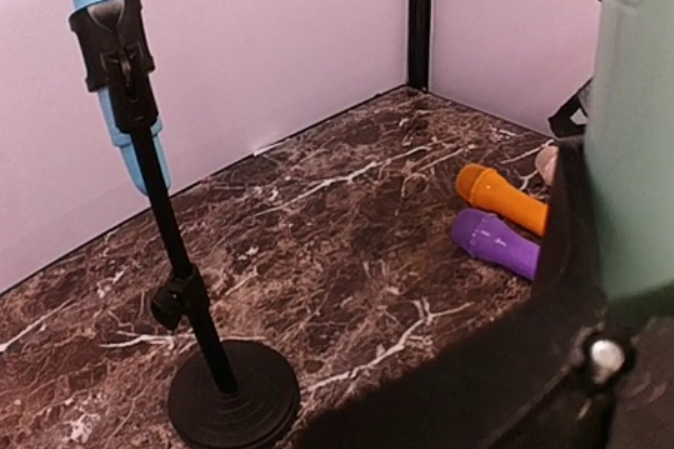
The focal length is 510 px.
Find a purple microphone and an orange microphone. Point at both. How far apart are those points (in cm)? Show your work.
Purple microphone: pixel (479, 231), depth ≈ 50.1 cm
Orange microphone: pixel (485, 188), depth ≈ 56.6 cm
Difference across the image ≈ 5.0 cm
Depth difference = 56.6 - 50.1 = 6.5 cm
Distance = √(difference across the image² + depth difference²) = √(5.0² + 6.5²) = 8.2 cm
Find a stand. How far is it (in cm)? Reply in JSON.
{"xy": [234, 391], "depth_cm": 37.3}
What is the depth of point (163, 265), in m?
0.51
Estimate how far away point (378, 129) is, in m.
0.75
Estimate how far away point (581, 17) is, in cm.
68.7
